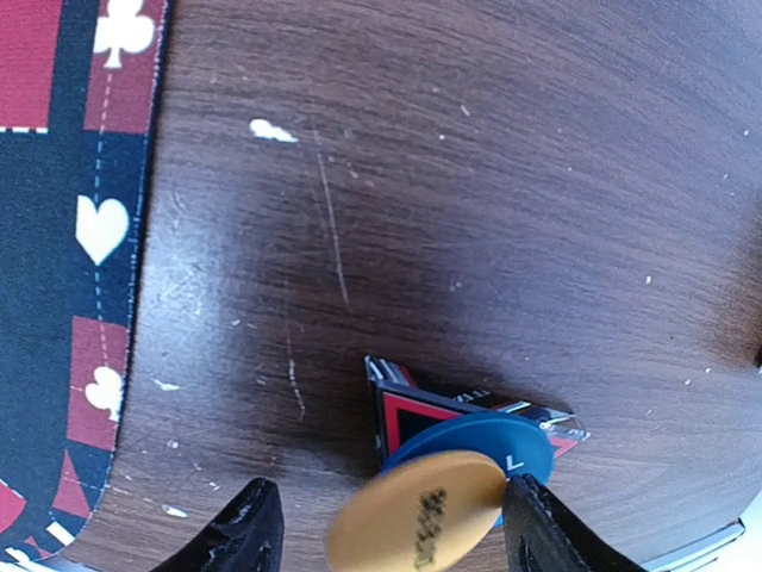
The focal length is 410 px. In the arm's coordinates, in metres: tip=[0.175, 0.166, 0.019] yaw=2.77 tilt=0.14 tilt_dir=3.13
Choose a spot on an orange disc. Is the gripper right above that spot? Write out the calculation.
Orange disc: pixel (417, 515)
Where the gripper would land: (393, 500)
Offset right in the picture ~ 0.004 m
Offset up in the picture ~ 0.006 m (measured parallel to the ground, though from here the point appears below the landing spot)
Picture right, in the arm's axes = (cos(yaw), sin(yaw)) = (cos(2.77), sin(2.77)) = (-0.932, 0.363)
Picture up, in the arm's axes = (-sin(yaw), cos(yaw)) = (-0.363, -0.932)
Move = offset right * picture right + offset up * picture up = 0.004 * (-0.932, 0.363) + 0.006 * (-0.363, -0.932) = (-0.006, -0.004) m
Goal = tip + move = (0.175, 0.166) + (-0.006, -0.004) = (0.169, 0.162) m
Length of the move = sqrt((-0.006)**2 + (-0.004)**2) = 0.007 m
Lined up (within 0.02 m)? 0.007 < 0.02, so yes
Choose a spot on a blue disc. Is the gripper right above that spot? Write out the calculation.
Blue disc: pixel (506, 443)
Where the gripper would land: (393, 500)
Offset right in the picture ~ 0.027 m
Offset up in the picture ~ 0.015 m
Picture right, in the arm's axes = (cos(yaw), sin(yaw)) = (cos(2.77), sin(2.77)) = (-0.932, 0.363)
Picture up, in the arm's axes = (-sin(yaw), cos(yaw)) = (-0.363, -0.932)
Move = offset right * picture right + offset up * picture up = 0.027 * (-0.932, 0.363) + 0.015 * (-0.363, -0.932) = (-0.031, -0.004) m
Goal = tip + move = (0.175, 0.166) + (-0.031, -0.004) = (0.144, 0.162) m
Length of the move = sqrt((-0.031)**2 + (-0.004)**2) = 0.031 m
Lined up (within 0.02 m)? 0.031 >= 0.02, so no
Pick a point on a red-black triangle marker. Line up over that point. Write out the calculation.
Red-black triangle marker: pixel (411, 417)
Where the gripper would land: (393, 500)
Offset right in the picture ~ 0.005 m
Offset up in the picture ~ 0.025 m
Picture right, in the arm's axes = (cos(yaw), sin(yaw)) = (cos(2.77), sin(2.77)) = (-0.932, 0.363)
Picture up, in the arm's axes = (-sin(yaw), cos(yaw)) = (-0.363, -0.932)
Move = offset right * picture right + offset up * picture up = 0.005 * (-0.932, 0.363) + 0.025 * (-0.363, -0.932) = (-0.014, -0.021) m
Goal = tip + move = (0.175, 0.166) + (-0.014, -0.021) = (0.161, 0.145) m
Length of the move = sqrt((-0.014)**2 + (-0.021)**2) = 0.025 m
Lined up before the move (within 0.02 m)? 0.025 >= 0.02, so no
